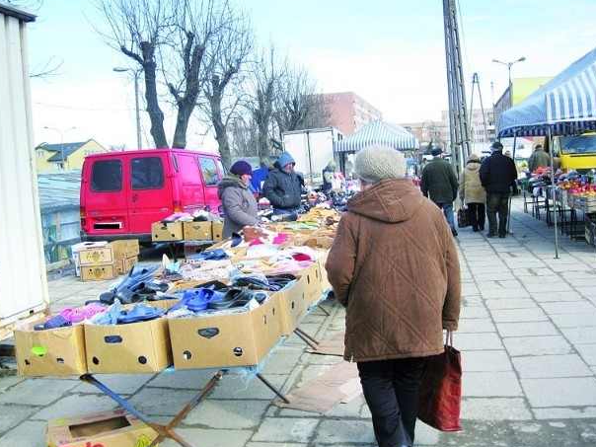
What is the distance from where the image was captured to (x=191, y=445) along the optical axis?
376 centimetres

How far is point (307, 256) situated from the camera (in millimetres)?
5321

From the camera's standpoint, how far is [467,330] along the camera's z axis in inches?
232

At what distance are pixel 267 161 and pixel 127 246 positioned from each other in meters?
20.1

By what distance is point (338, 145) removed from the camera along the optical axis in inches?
933

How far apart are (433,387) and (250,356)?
103cm

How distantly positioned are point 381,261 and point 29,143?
3820mm

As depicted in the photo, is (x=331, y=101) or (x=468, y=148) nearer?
(x=468, y=148)

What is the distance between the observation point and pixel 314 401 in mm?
4317

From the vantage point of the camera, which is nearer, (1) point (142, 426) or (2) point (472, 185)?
(1) point (142, 426)

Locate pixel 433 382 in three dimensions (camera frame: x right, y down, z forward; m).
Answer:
(0.74, 0.87, 3.34)

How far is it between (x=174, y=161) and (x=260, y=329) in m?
8.50

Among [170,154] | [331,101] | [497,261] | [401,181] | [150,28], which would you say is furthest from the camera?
[331,101]

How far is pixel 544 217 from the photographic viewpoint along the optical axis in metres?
15.5

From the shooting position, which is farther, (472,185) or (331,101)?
(331,101)

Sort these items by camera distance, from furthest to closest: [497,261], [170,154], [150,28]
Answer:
[150,28] → [170,154] → [497,261]

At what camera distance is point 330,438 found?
3715 millimetres

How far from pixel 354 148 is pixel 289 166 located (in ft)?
51.5

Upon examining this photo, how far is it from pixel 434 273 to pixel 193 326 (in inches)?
49.5

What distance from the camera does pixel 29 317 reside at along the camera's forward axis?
5.31 meters

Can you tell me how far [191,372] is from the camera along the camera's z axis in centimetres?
519

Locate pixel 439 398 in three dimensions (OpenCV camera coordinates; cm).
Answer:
(77, 95, 332)

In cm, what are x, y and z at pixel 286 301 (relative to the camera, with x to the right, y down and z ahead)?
(-7, 48, 379)
